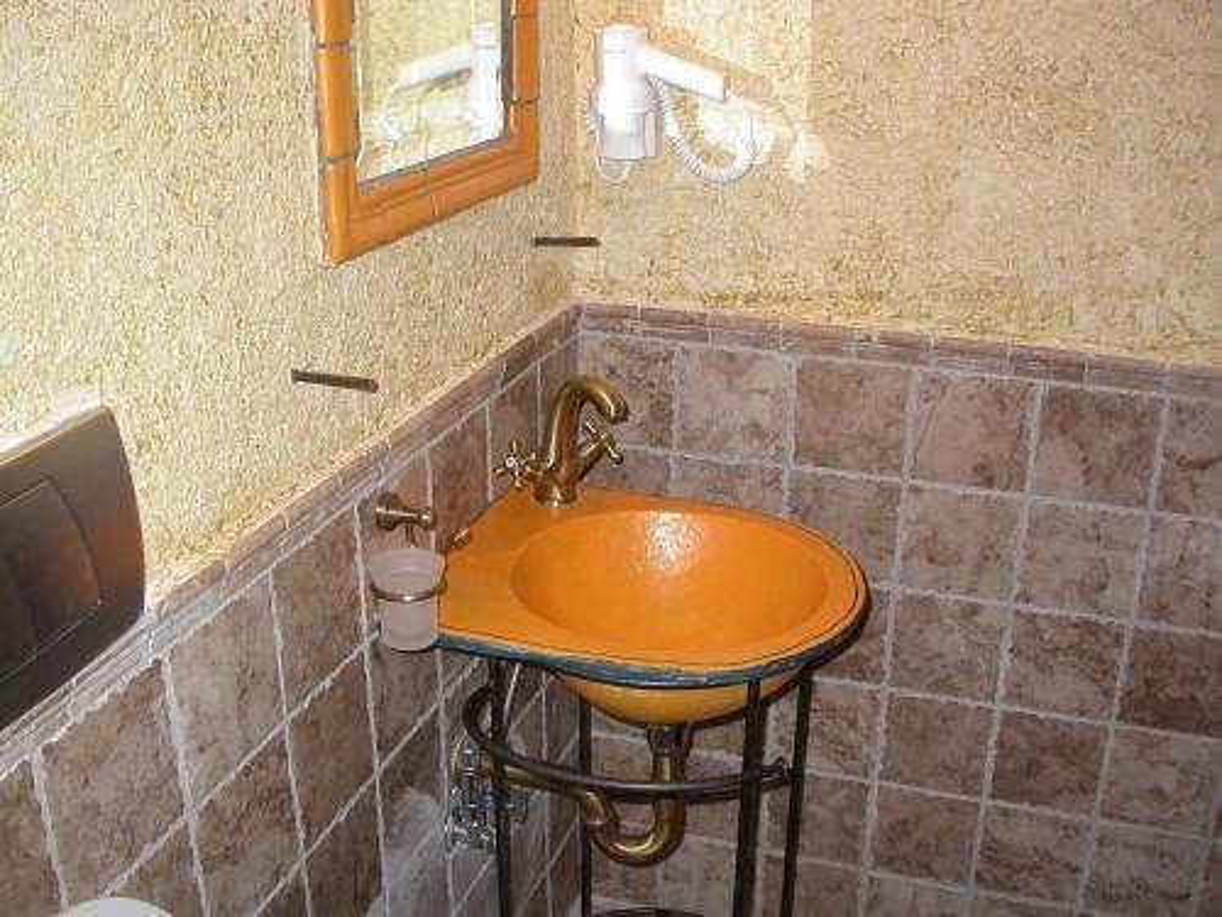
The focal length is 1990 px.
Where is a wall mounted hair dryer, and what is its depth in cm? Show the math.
Pixel: (651, 103)
Edge pixels: (597, 62), (741, 177)
Size in the image = sqrt((741 - 597)^2 + (177 - 62)^2) = 184 px
True size: about 21.8 cm
Distance = focal length * true size / size in the image = 1990 * 21.8 / 184 = 235.8 cm
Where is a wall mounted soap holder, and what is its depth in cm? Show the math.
Pixel: (406, 578)
Edge pixels: (397, 495), (411, 649)
Size in the image = sqrt((411 - 397)^2 + (649 - 495)^2) = 155 px
True size: about 15.7 cm
Distance = focal length * true size / size in the image = 1990 * 15.7 / 155 = 201.6 cm
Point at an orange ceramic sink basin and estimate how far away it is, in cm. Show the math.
Pixel: (651, 597)
Edge pixels: (450, 588), (861, 612)
Size in the image = sqrt((861 - 450)^2 + (612 - 588)^2) = 412 px
True size: about 47.4 cm
Distance = focal length * true size / size in the image = 1990 * 47.4 / 412 = 228.9 cm
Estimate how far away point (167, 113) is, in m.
1.690
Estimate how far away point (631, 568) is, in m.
2.372
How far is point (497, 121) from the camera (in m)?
2.240
